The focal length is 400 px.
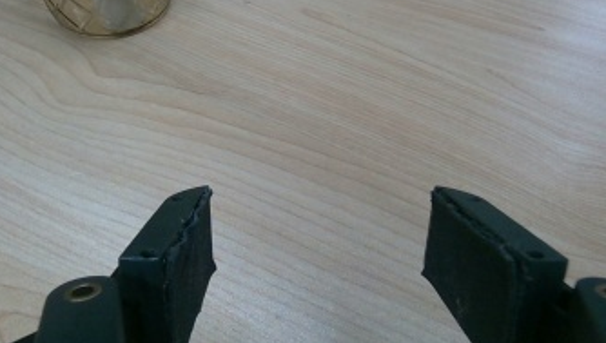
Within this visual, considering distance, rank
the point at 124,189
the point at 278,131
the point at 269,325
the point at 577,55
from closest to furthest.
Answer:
the point at 269,325 < the point at 124,189 < the point at 278,131 < the point at 577,55

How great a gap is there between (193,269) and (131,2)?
19.1cm

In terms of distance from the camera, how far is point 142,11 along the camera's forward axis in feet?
0.73

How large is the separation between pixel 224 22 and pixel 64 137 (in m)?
0.11

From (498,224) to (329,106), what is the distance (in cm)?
13.3

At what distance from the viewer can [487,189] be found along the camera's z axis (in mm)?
182

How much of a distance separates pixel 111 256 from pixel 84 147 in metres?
0.06

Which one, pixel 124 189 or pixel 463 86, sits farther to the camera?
pixel 463 86

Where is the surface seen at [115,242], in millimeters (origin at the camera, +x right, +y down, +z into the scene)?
(-76, 29, 154)

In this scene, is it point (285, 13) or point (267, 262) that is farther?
point (285, 13)

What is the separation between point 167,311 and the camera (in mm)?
67

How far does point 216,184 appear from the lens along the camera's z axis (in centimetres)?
17.3

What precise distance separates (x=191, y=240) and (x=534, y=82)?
222 millimetres

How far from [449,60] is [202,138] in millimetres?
148

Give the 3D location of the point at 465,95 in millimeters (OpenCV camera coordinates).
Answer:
(87, -41, 217)

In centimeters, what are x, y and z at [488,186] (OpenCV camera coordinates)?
(8.5, 0.7, 18.3)

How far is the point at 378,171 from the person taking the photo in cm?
18.4

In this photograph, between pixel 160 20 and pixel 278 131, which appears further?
pixel 160 20

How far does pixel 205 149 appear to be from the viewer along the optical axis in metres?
0.18

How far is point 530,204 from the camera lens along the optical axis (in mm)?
179

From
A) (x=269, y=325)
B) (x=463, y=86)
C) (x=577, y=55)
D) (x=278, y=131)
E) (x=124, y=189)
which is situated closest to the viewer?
(x=269, y=325)

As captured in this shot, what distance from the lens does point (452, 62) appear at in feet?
0.76

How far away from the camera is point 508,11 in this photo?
0.27m
